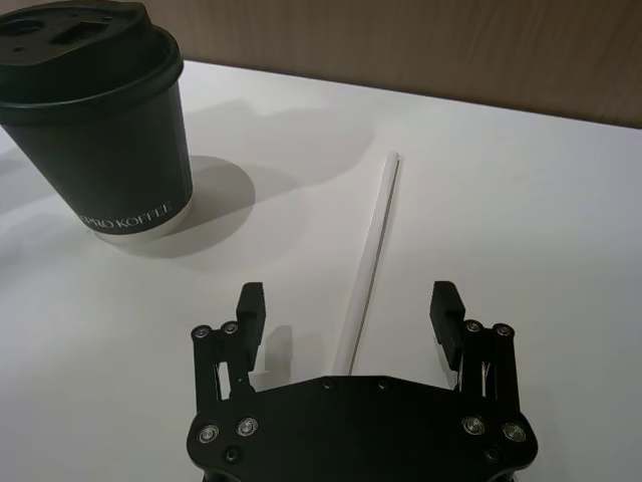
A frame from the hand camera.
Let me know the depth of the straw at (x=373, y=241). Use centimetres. 23.9 centimetres
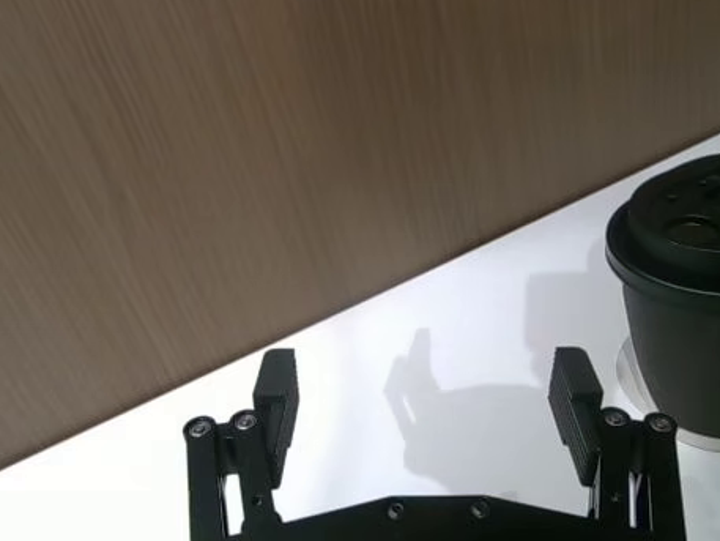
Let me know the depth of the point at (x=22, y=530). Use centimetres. 31.1 centimetres
